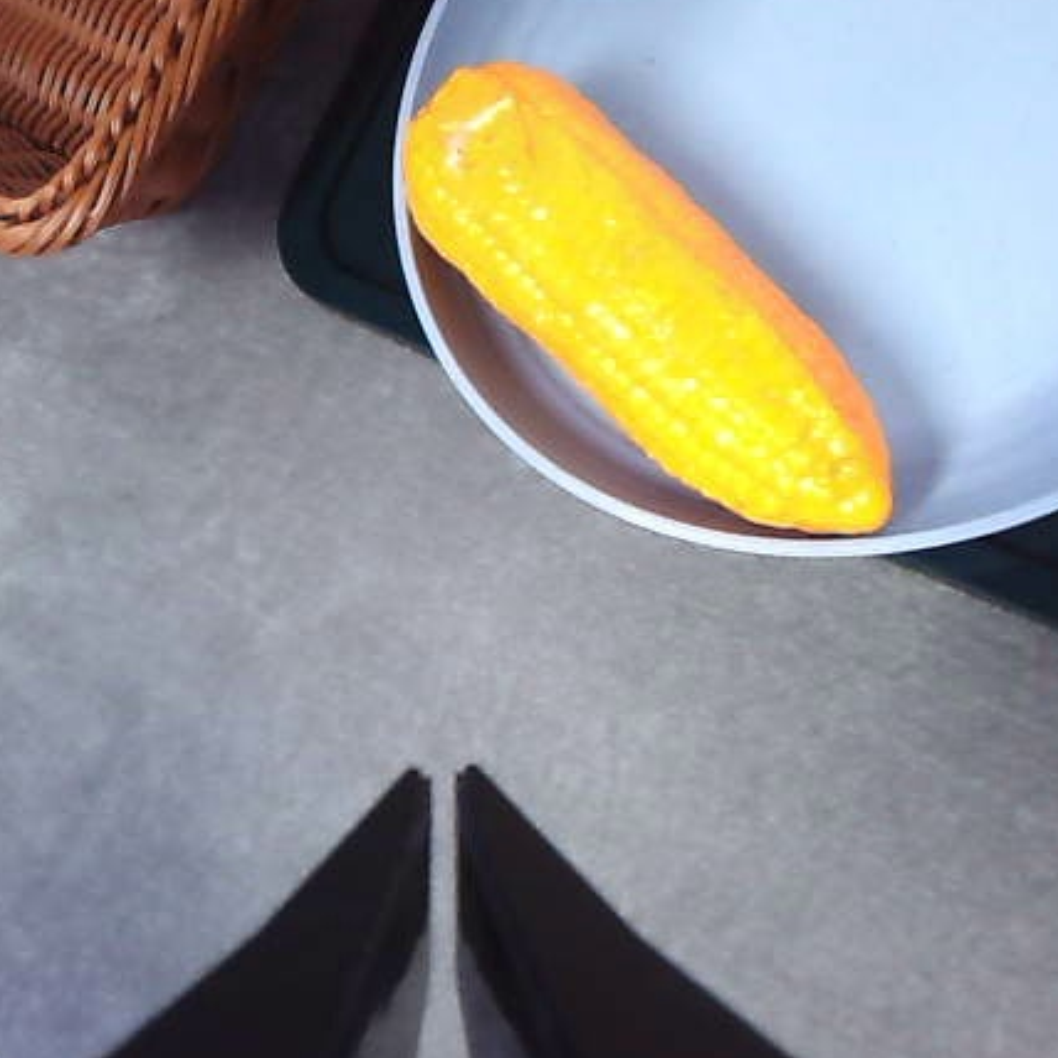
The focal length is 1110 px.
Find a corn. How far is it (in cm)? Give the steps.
Location: (569, 228)
Endpoints: (435, 97), (877, 528)
Size in pixels = √((877 - 435)² + (528 - 97)²) = 617 px
True size ≈ 13.0 cm
Depth = focal length × true size / size in pixels = 1110 × 13.0 / 617 = 23.4 cm
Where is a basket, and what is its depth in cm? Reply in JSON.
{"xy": [40, 92], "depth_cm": 33.9}
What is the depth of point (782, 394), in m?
0.218
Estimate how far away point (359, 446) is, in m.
0.295
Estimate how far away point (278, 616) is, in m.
0.296
